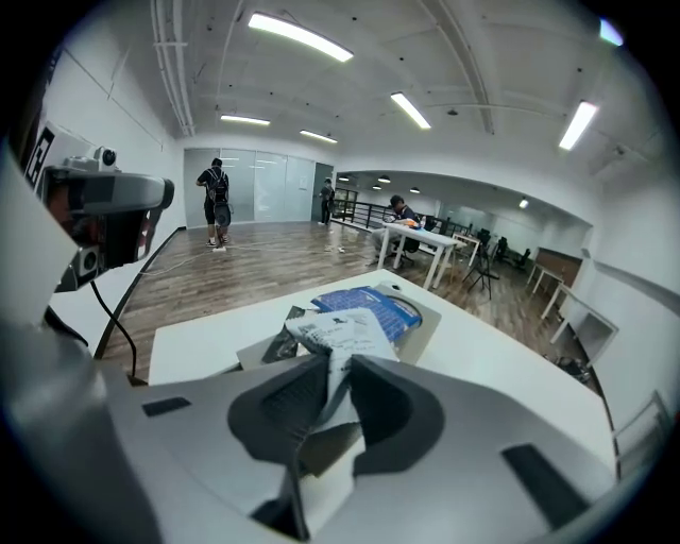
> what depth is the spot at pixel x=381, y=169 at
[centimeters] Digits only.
443.7
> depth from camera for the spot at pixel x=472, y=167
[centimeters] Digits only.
266.6
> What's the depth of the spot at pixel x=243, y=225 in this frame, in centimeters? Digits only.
421.6
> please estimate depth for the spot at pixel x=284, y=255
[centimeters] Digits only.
253.7
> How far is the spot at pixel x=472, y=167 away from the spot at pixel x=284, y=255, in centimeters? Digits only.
450.6
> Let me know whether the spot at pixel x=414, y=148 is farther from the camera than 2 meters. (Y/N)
Y.
